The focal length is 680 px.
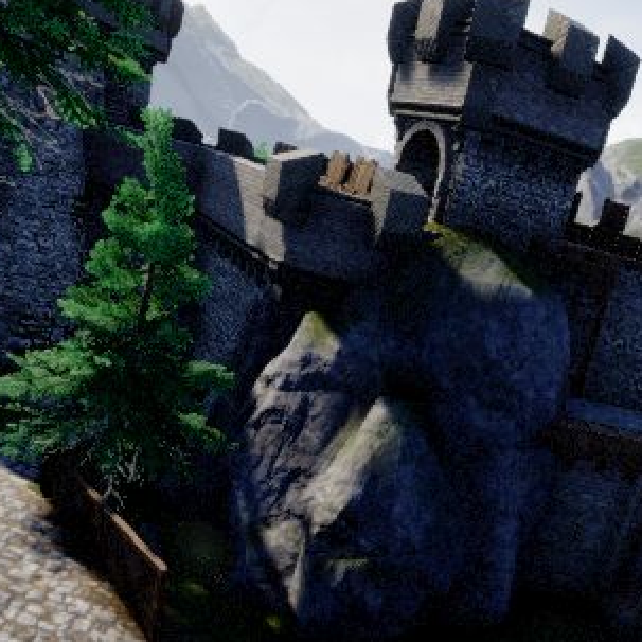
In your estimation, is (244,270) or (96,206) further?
(96,206)

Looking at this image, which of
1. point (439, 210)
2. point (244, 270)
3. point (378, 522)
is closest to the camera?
point (378, 522)

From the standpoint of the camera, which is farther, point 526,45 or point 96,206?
point 96,206

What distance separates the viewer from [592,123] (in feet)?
73.4

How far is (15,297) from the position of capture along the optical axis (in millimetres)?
31678

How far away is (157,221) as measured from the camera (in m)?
17.8

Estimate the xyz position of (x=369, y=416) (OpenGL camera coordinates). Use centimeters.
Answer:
(142, -268, -1886)

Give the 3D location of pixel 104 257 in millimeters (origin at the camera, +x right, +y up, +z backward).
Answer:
(-5106, 1471, -18212)

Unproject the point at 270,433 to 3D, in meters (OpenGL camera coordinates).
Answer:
(-1.37, -3.30, -20.11)

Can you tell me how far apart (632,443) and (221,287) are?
57.4 ft

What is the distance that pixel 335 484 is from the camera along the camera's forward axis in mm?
18463

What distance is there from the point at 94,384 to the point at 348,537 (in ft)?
24.5

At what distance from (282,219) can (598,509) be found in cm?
1338

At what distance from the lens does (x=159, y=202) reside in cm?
1905

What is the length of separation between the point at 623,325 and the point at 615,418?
5.68 m

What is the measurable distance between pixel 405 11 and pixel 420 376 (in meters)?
13.2

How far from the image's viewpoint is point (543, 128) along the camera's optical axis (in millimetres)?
21687

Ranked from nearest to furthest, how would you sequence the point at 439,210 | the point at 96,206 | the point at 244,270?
the point at 439,210 → the point at 244,270 → the point at 96,206

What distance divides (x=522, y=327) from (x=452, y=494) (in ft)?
17.8

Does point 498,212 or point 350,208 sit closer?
point 350,208

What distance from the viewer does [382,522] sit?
17630 mm

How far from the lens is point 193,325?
1266 inches

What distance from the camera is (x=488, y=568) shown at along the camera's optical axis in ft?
61.4
